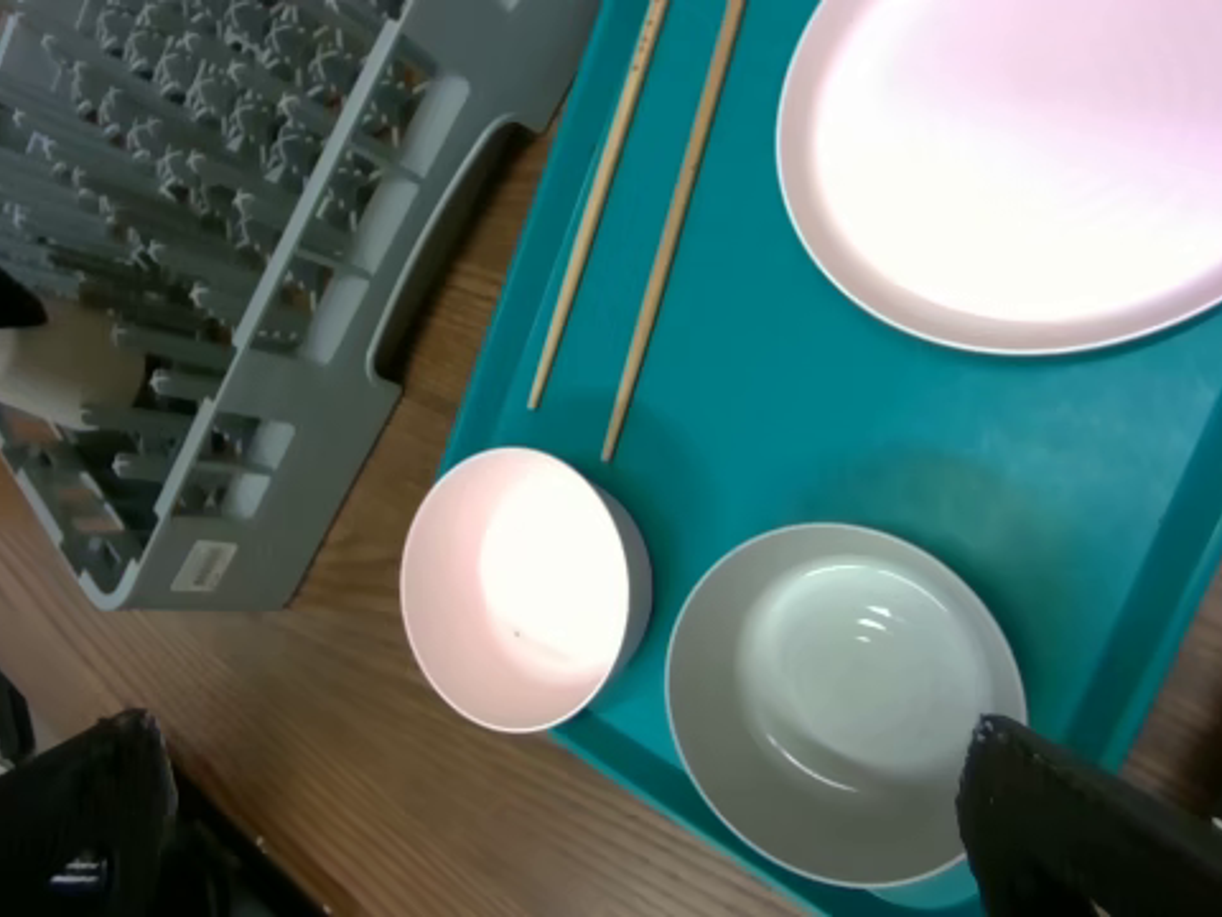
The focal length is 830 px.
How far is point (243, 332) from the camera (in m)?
0.375
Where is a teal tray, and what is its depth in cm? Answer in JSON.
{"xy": [1062, 469], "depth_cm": 29.0}
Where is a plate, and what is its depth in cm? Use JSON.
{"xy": [1062, 164], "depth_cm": 29.8}
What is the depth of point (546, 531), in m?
0.390
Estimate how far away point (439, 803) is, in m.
0.422
